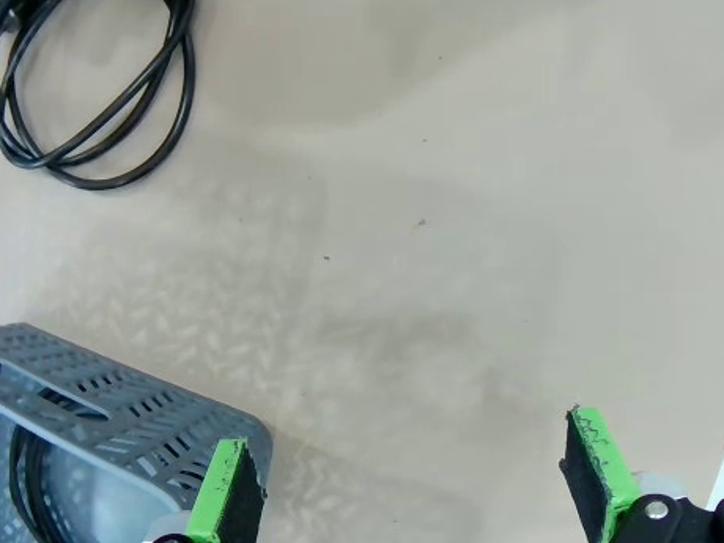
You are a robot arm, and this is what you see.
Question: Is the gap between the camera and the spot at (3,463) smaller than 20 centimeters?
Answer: no

